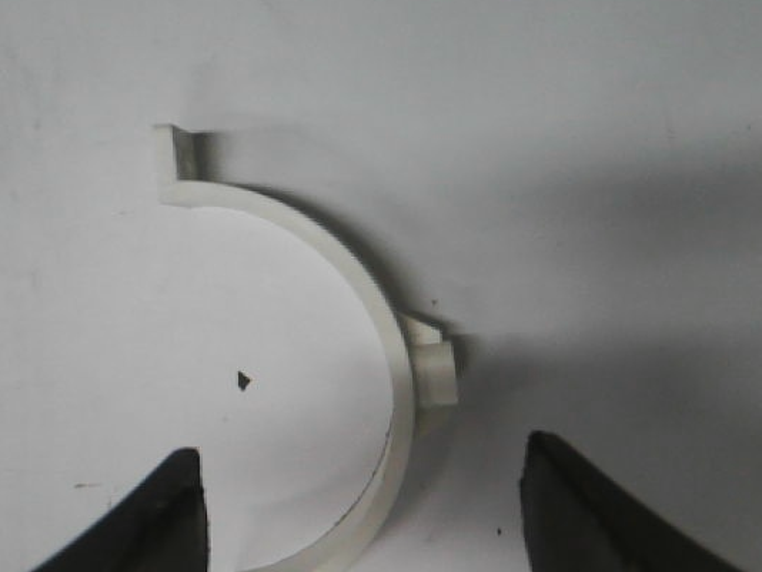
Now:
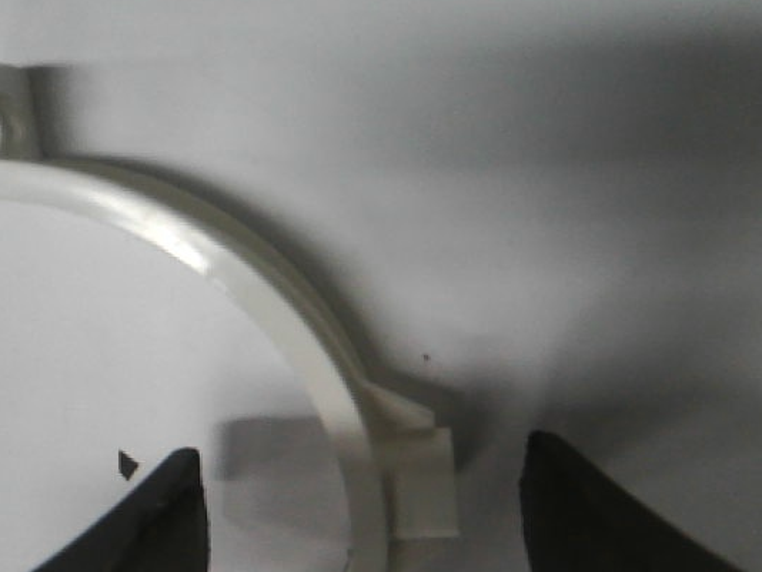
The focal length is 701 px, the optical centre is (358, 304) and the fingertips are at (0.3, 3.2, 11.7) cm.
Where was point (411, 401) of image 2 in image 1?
[427, 326]
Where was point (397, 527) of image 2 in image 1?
[420, 399]
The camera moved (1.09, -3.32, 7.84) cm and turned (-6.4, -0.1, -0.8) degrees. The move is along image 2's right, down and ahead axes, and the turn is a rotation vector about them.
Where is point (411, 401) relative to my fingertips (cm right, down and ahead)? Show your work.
In image 1: (427, 326)
Lens distortion: small
Corrected for the turn = (427, 326) rotated by (6.4, 0.1, 0.8) degrees = (429, 249)
Shift in y = 249 - 401 = -152 px
Pixels from centre = 249 - 304 = -55 px
Depth = (focal length * move down - pixels from centre * move ahead) / shift = (701 * (-3.32) - (-55) * 7.84) / (-152) = (-2327.32 - (-431.2)) / (-152) = -1896.12 / (-152) = 12.5 cm
Right of the camera = (x - centre x) * depth / focal length = (411 - 358) * 12.5 / 701 = 0.9 cm
Down from the camera = (y - centre y) * depth / focal length = (401 - 304) * 12.5 / 701 = 1.7 cm
Offset = (right, down, depth) - fingertips = (0.9, 1.7, 12.5) - (0.3, 3.2, 11.7) = (0.6, -1.5, 0.8) cm
Is that point where the fingertips would close? maybe
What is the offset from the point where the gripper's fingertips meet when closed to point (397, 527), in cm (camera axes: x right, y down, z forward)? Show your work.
In image 1: (420, 399)
Lens distortion: small
Corrected for the turn = (420, 399) rotated by (6.4, 0.1, 0.8) degrees = (420, 321)
Shift in y = 321 - 527 = -206 px
Pixels from centre = 321 - 304 = 17 px
Depth = (focal length * move down - pixels from centre * move ahead) / shift = (701 * (-3.32) - 17 * 7.84) / (-206) = (-2327.32 - 133.28) / (-206) = -2460.6 / (-206) = 11.9 cm
Right of the camera = (x - centre x) * depth / focal length = (397 - 358) * 11.9 / 701 = 0.7 cm
Down from the camera = (y - centre y) * depth / focal length = (527 - 304) * 11.9 / 701 = 3.8 cm
Offset = (right, down, depth) - fingertips = (0.7, 3.8, 11.9) - (0.3, 3.2, 11.7) = (0.4, 0.6, 0.2) cm
Is that point where the fingertips would close? yes
